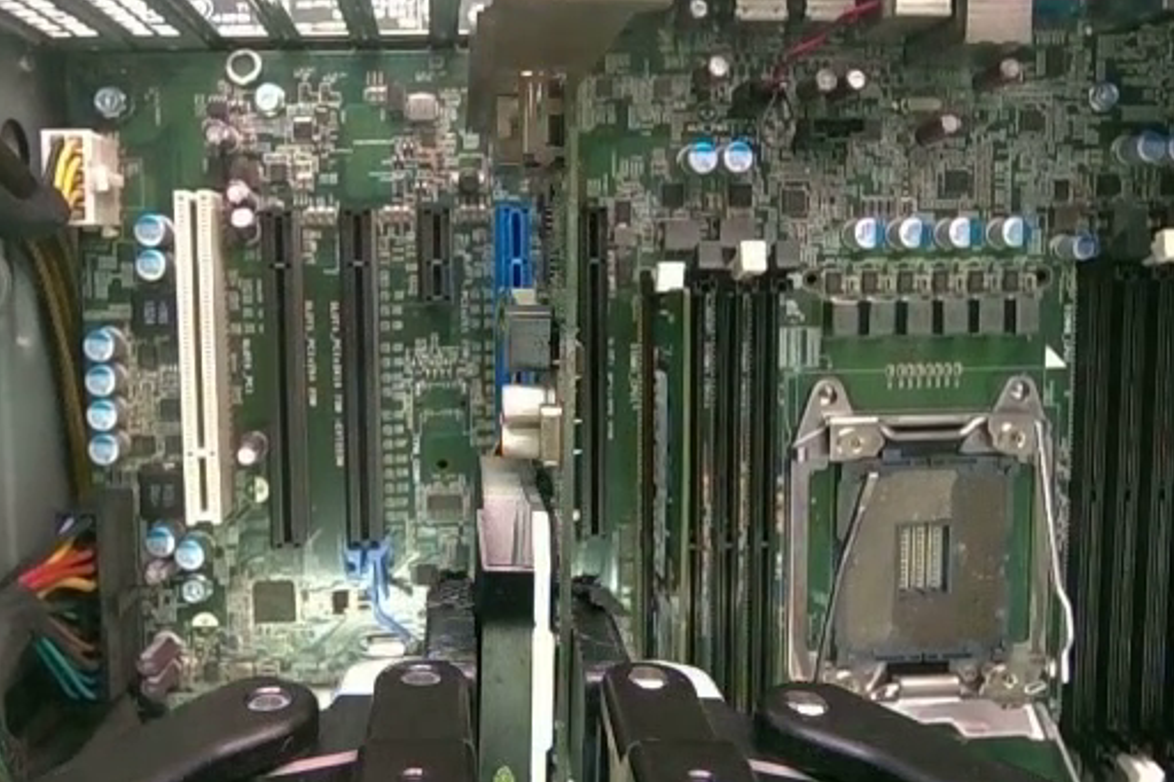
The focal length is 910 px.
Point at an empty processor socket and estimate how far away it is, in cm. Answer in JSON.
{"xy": [925, 556], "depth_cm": 25.4}
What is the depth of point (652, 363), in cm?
24.6
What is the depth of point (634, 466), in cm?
24.9
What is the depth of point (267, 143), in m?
0.24
